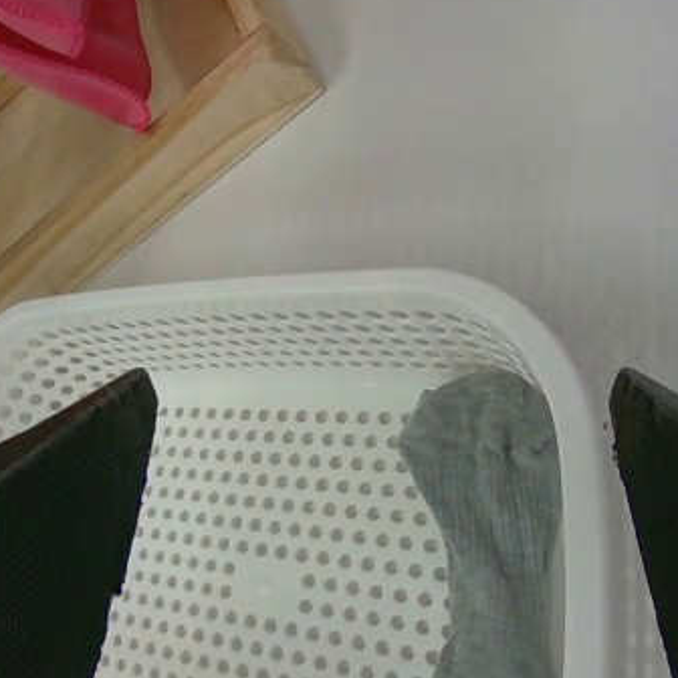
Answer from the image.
In image terms, the vertical direction the grey sock near (x=477, y=446) must move to reach the perforated white basket near (x=279, y=614) is down.
The perforated white basket near (x=279, y=614) is placed, relative to the grey sock near (x=477, y=446), to the left in this shot.
